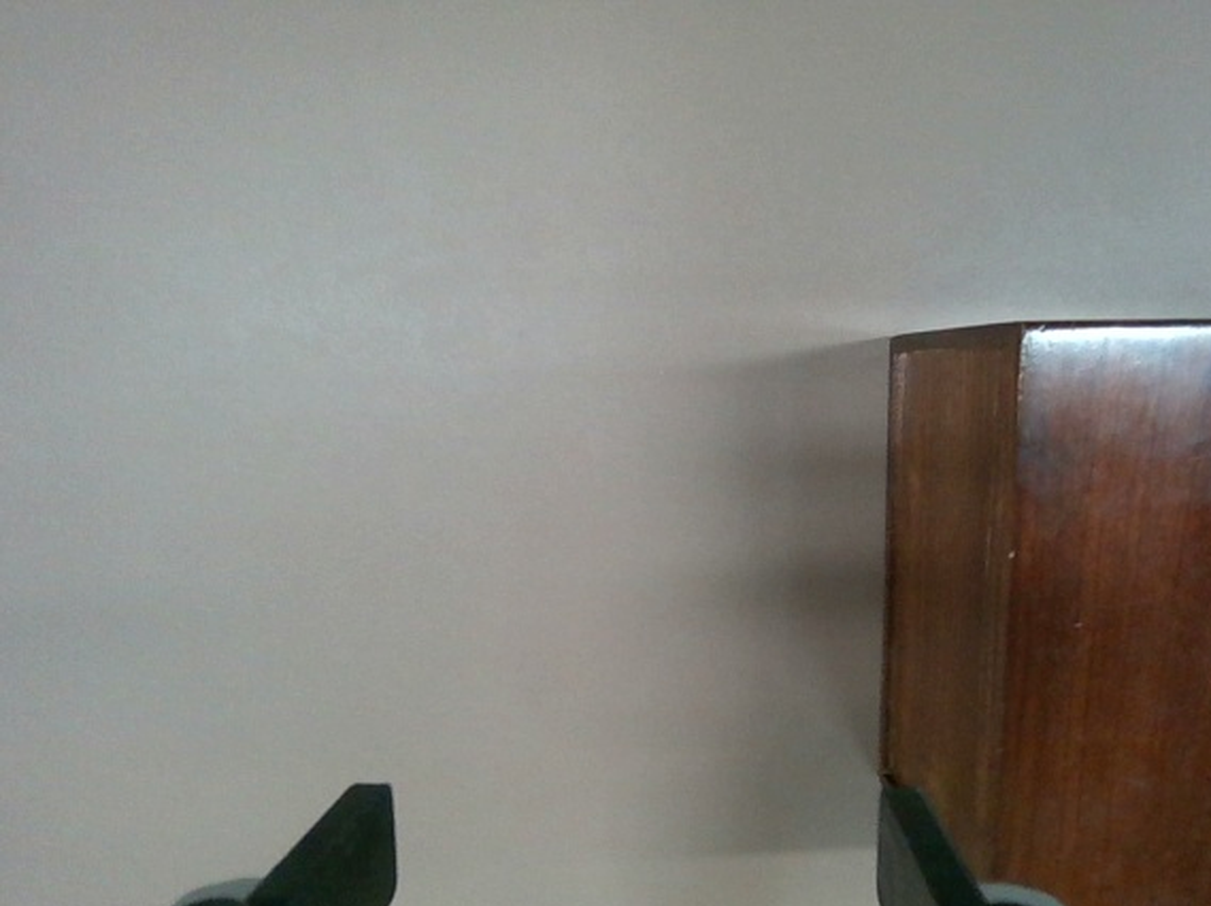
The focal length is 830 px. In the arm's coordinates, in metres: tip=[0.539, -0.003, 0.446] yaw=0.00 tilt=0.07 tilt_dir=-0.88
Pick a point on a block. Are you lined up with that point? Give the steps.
Block: pixel (1122, 615)
Where the gripper would land: (647, 517)
Gap right in the picture ~ 0.243 m
Gap up in the picture ~ -0.027 m
Picture right, in the arm's axes = (cos(yaw), sin(yaw)) = (cos(0.00), sin(0.00)) = (1.000, 0.000)
Picture up, in the arm's axes = (-sin(yaw), cos(yaw)) = (0.000, 1.000)
Move = gap right * picture right + gap up * picture up = 0.243 * (1.000, 0.000) + (-0.027) * (0.000, 1.000) = (0.243, -0.027) m
Target = tip + move = (0.539, -0.003) + (0.243, -0.027) = (0.782, -0.030) m
Length of the move = sqrt(0.243**2 + (-0.027)**2) = 0.244 m
Lined up (within 0.02 m)? 0.244 >= 0.02, so no
